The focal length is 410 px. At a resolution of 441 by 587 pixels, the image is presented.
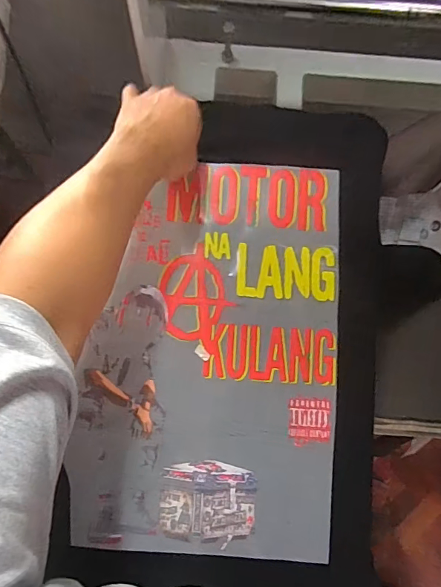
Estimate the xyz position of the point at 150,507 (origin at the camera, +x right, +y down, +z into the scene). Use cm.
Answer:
(-8.0, 24.5, 42.4)

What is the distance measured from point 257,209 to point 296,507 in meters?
0.358

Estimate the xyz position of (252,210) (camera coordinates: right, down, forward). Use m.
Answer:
(0.038, -0.091, 0.533)

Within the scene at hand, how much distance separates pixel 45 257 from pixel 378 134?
18.99 inches

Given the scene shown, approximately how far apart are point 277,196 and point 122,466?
374mm

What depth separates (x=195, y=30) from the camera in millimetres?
708

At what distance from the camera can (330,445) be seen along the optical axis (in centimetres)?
44.8

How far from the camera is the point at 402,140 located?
1103 mm

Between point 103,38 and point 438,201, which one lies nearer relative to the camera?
point 103,38

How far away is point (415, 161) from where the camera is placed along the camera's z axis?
1.115 metres

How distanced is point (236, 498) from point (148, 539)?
108 mm

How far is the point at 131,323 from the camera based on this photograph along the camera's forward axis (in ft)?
1.588

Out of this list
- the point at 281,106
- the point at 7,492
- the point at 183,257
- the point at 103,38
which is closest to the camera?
the point at 7,492

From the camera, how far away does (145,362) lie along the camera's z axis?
0.472m

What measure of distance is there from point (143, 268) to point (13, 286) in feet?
0.806

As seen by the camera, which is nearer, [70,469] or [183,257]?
[70,469]

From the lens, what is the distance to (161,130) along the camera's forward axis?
43.0cm

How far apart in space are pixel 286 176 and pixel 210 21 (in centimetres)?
30.7

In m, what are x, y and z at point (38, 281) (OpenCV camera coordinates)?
(-0.120, -0.003, 0.275)

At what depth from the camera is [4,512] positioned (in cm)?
18.3

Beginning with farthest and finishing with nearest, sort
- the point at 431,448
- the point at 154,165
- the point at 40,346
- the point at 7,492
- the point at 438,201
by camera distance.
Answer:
the point at 431,448
the point at 438,201
the point at 154,165
the point at 40,346
the point at 7,492

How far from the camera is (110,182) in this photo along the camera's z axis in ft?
1.184

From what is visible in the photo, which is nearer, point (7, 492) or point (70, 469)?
point (7, 492)
